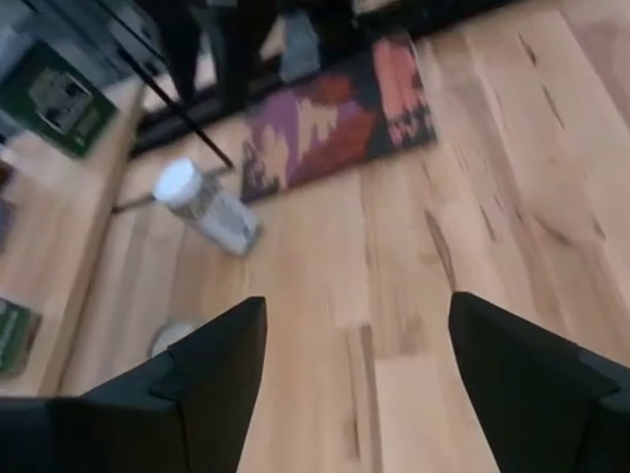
Query: What is the depth value of point [429, 33]?
A) 13 centimetres
B) 47 centimetres
C) 24 centimetres
Result: B
Query: What is the depth value of point [8, 208]?
A) 24 centimetres
B) 9 centimetres
C) 38 centimetres
D) 15 centimetres
Result: C
Query: What is the depth value of point [97, 319]?
A) 25 centimetres
B) 49 centimetres
C) 13 centimetres
Result: B
